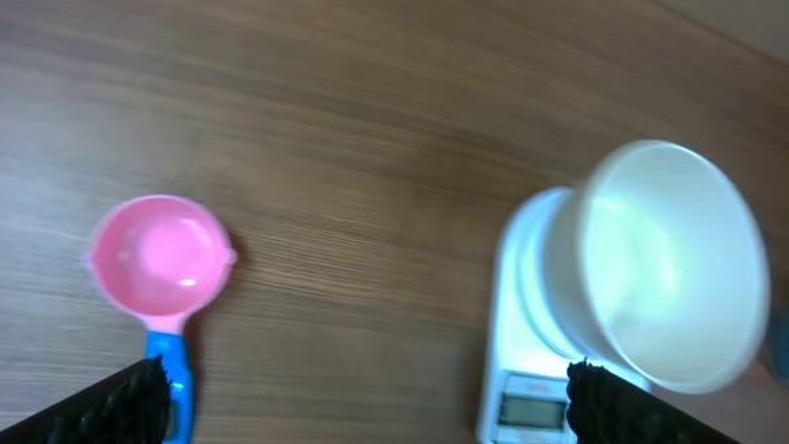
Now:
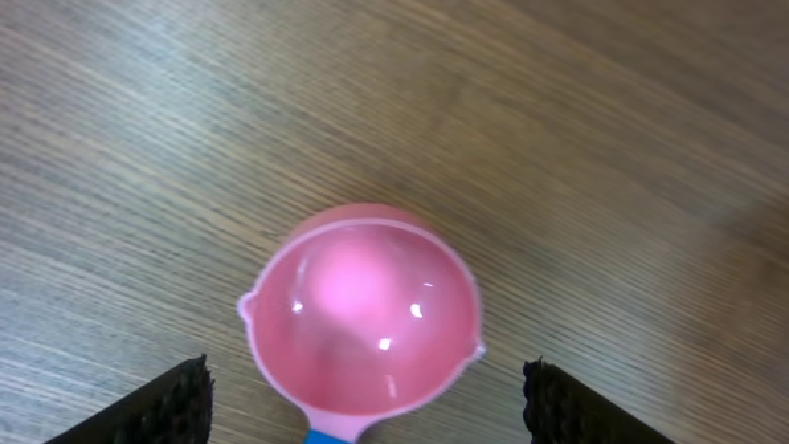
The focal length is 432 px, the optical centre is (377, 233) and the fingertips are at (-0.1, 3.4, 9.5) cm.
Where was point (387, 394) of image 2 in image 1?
[189, 298]
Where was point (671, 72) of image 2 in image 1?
[323, 103]
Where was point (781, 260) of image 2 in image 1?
[425, 185]
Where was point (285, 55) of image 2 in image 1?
[96, 139]
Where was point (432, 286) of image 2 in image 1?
[192, 226]
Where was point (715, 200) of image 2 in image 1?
[374, 162]
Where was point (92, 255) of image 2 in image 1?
out of view
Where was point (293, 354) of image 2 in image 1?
[130, 287]
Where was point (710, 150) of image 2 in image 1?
[360, 137]
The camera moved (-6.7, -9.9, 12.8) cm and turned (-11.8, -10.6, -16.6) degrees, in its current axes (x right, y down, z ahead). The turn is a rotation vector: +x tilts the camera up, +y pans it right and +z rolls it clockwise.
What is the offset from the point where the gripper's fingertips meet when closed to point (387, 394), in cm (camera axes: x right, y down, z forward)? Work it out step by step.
Same point in image 1: (189, 298)
Lens distortion: small
Corrected for the turn = (189, 298) rotated by (11.8, 10.6, 16.6) degrees = (279, 166)
Disparity in y = 166 - 394 = -228 px
Pixels from centre = 166 - 233 = -67 px
Depth = (focal length * move down - pixels from centre * move ahead) / disparity = (432 * (-9.9) - (-67) * 12.8) / (-228) = (-4276.8 - (-857.6)) / (-228) = -3419.2 / (-228) = 15.0 cm
Right of the camera = (x - centre x) * depth / focal length = (387 - 377) * 15.0 / 432 = 0.3 cm
Down from the camera = (y - centre y) * depth / focal length = (394 - 233) * 15.0 / 432 = 5.6 cm
Offset = (right, down, depth) - fingertips = (0.3, 5.6, 15.0) - (-0.1, 3.4, 9.5) = (0.4, 2.2, 5.5) cm
If I closed now, would that point be between the fingertips? no
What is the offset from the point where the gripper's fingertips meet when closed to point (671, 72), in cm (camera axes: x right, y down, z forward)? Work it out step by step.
Same point in image 1: (323, 103)
Lens distortion: small
Corrected for the turn = (323, 103) rotated by (11.8, 10.6, 16.6) degrees = (458, -1)
Disparity in x = 458 - 671 = -213 px
Pixels from centre = 458 - 377 = 81 px
Depth = (focal length * move right - pixels from centre * move ahead) / disparity = (432 * (-6.7) - 81 * 12.8) / (-213) = (-2894.4 - 1036.8) / (-213) = -3931.2 / (-213) = 18.5 cm
Right of the camera: about 12.8 cm
Down from the camera: about -7.0 cm
Offset = (right, down, depth) - fingertips = (12.8, -7.0, 18.5) - (-0.1, 3.4, 9.5) = (12.9, -10.4, 9.0) cm
If I closed now, would that point be between the fingertips? no
